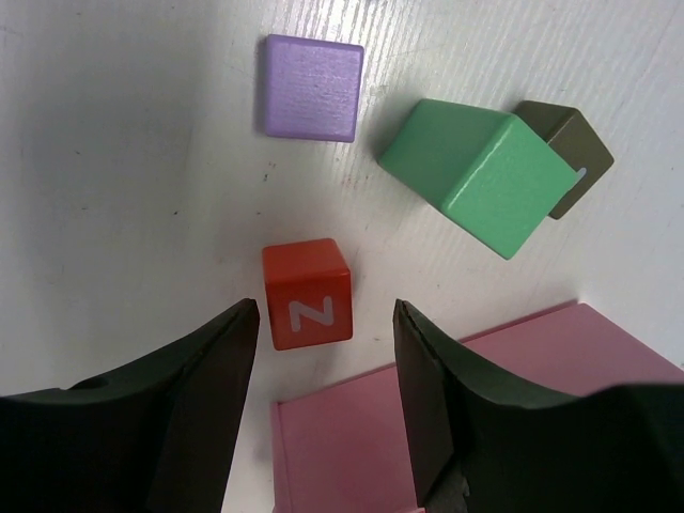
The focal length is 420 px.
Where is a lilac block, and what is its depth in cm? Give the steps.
Location: (312, 87)
Edges: (302, 139), (313, 40)
Span in the image = √((313 - 302)² + (139 - 40)²) = 100 px
Physical span ≈ 2.9 cm
Depth = focal length × physical span / span in the image = 420 × 2.9 / 100 = 12.2 cm
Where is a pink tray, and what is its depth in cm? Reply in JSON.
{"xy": [353, 450], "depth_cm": 16.7}
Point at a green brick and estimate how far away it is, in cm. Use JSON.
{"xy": [476, 176], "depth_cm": 10.5}
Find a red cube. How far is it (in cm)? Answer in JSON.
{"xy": [308, 294], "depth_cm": 14.4}
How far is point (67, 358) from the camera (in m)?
0.168
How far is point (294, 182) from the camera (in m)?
0.156
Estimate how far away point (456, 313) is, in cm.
20.0
